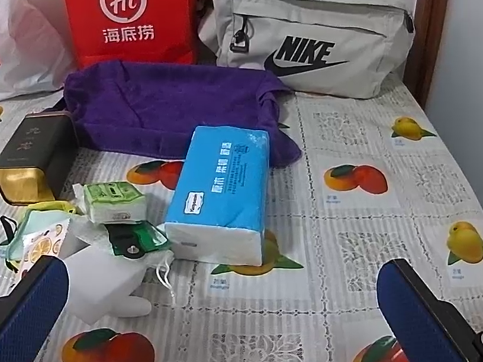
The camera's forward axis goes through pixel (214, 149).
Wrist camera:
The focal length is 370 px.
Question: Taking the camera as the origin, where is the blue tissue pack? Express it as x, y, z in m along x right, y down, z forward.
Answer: (-0.001, 0.037, 0.339)

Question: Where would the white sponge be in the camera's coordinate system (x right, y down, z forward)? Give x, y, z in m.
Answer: (-0.098, 0.107, 0.283)

